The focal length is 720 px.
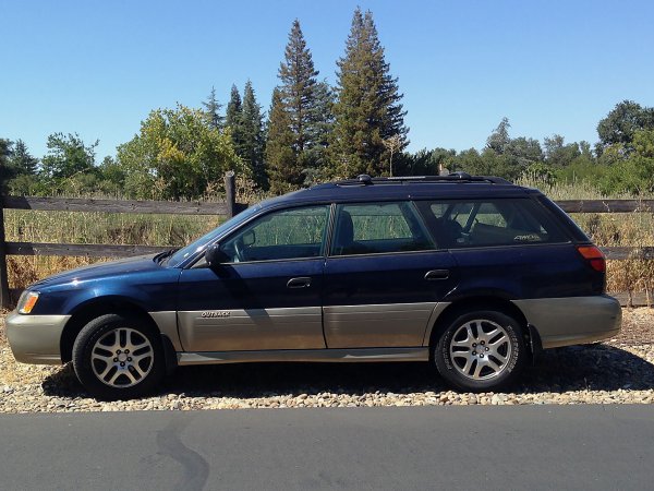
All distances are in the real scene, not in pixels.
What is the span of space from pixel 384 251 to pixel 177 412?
217 cm

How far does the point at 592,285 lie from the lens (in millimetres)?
6154

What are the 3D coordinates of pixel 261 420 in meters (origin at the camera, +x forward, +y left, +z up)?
(5.46, 0.50, -1.33)

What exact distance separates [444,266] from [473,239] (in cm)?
43

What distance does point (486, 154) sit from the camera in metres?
71.2

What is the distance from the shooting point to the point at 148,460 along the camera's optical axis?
4634mm

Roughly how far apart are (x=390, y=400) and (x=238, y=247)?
1.84 metres

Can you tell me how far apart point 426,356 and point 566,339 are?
3.94 feet

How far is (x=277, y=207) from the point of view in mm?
6303

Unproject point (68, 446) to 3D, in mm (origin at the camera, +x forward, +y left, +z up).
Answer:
(4926, 1771, -1376)

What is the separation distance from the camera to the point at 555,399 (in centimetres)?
598

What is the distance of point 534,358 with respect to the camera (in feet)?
20.4

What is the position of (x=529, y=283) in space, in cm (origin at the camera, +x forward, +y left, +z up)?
(608, -171, -32)

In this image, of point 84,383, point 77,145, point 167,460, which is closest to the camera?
point 167,460

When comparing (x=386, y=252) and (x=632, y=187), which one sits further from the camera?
(x=632, y=187)

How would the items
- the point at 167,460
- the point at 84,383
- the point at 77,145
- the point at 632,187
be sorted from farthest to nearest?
1. the point at 77,145
2. the point at 632,187
3. the point at 84,383
4. the point at 167,460

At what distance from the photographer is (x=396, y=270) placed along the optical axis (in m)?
6.05

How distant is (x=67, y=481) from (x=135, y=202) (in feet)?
20.2

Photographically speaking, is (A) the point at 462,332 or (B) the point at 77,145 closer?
(A) the point at 462,332

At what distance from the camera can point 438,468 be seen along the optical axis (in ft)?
14.7

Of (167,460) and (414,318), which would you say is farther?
(414,318)

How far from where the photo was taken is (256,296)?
601 cm

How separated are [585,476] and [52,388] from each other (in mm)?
4559
